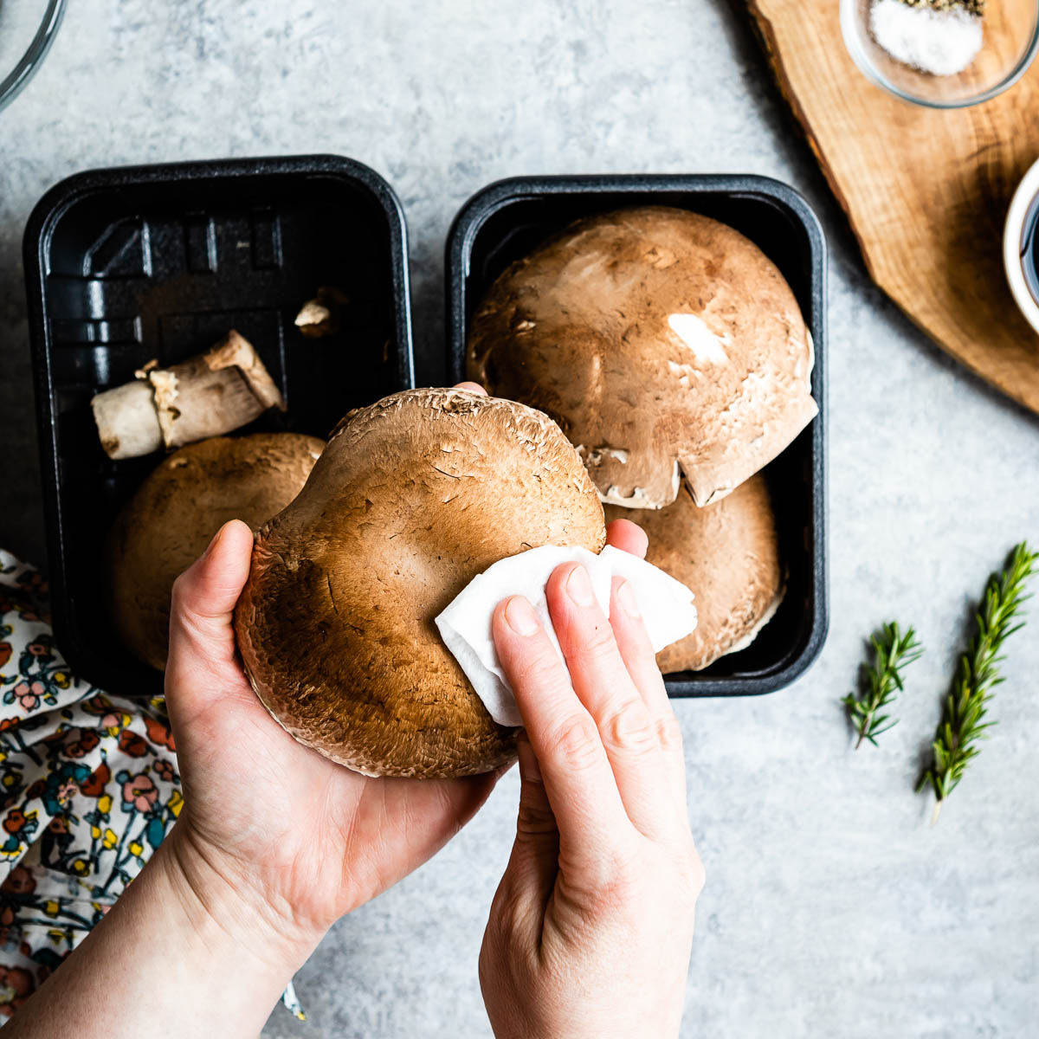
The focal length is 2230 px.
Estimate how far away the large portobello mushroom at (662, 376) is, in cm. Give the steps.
Edges: (537, 249), (767, 464)
Physical size ≈ 12.0 cm
Size in pixels = √((767 - 537)² + (464 - 249)²) = 315 px
Depth = focal length × physical size / size in pixels = 2230 × 12.0 / 315 = 85.0 cm
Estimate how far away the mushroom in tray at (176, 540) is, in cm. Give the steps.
Edges: (309, 435), (138, 658)
Physical size ≈ 11.0 cm
Size in pixels = √((309 - 138)² + (658 - 435)²) = 281 px
Depth = focal length × physical size / size in pixels = 2230 × 11.0 / 281 = 87.3 cm
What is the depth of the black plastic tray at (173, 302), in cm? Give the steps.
Edges: (150, 165), (150, 695)
Physical size ≈ 21.8 cm
Size in pixels = 695 - 165 = 530 px
Depth = focal length × physical size / size in pixels = 2230 × 21.8 / 530 = 91.7 cm
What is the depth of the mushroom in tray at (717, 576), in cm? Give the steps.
Edges: (683, 485), (726, 654)
Physical size ≈ 6.9 cm
Size in pixels = √((726 - 683)² + (654 - 485)²) = 174 px
Depth = focal length × physical size / size in pixels = 2230 × 6.9 / 174 = 88.4 cm
